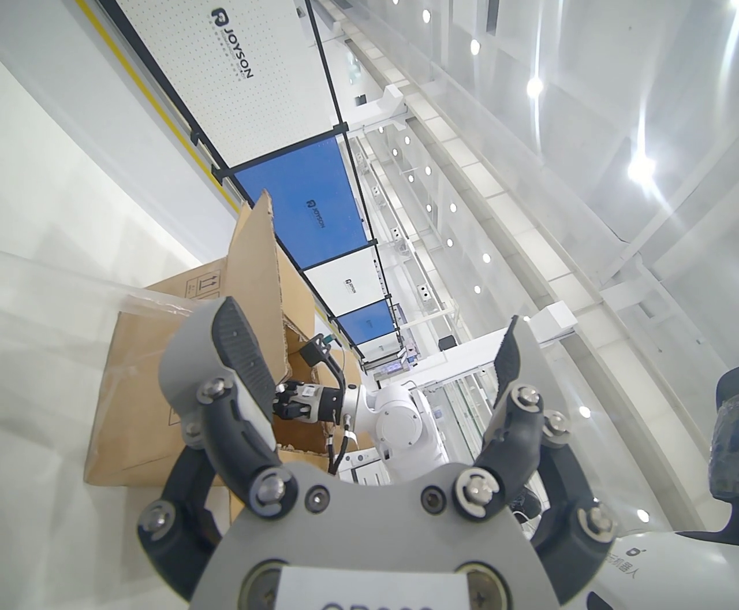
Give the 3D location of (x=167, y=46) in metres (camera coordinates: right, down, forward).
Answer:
(-1.289, -1.596, 1.546)

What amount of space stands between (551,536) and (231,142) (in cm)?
272.7

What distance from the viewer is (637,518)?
3987 millimetres

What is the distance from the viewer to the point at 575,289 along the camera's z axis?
15.637ft

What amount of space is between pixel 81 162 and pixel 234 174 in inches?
90.87

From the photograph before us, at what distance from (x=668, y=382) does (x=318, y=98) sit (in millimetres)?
5802

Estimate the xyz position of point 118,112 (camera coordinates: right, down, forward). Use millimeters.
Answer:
(-1353, -1009, 1325)

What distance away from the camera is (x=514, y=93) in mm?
4684

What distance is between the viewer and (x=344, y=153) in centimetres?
245.1

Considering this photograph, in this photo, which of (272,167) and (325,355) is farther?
(272,167)

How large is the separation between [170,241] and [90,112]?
1.35m

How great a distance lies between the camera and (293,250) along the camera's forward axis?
10.549 feet

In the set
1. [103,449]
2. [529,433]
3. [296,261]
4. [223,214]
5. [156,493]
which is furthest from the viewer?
[296,261]

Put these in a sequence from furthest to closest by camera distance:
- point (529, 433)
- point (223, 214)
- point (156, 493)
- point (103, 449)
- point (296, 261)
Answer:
point (296, 261) > point (223, 214) > point (156, 493) > point (103, 449) > point (529, 433)

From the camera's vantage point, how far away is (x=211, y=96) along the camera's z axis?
183.2 centimetres

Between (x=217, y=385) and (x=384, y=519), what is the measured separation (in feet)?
0.18

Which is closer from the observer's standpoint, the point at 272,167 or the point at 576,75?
the point at 272,167

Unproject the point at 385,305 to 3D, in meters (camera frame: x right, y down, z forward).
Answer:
(0.185, 0.013, 4.765)

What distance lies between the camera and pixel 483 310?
21.812ft

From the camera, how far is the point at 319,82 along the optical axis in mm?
1952

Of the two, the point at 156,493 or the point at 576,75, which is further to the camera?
the point at 576,75

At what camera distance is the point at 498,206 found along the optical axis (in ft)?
18.09

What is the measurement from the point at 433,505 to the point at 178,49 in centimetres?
255.8
